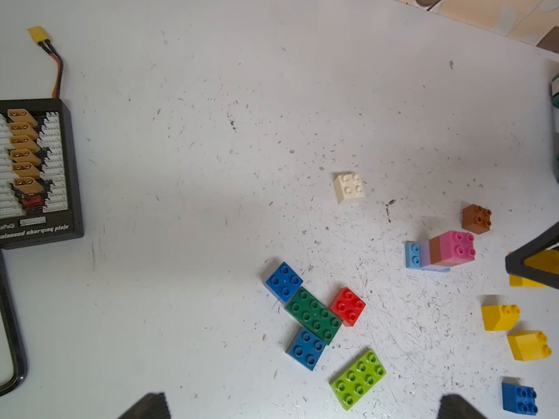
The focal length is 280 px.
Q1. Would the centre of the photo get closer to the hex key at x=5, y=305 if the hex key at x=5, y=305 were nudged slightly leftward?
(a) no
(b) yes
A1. a

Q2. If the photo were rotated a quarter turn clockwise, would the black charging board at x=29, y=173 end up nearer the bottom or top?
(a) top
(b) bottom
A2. a

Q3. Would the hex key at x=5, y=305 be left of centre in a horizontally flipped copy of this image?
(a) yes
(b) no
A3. b

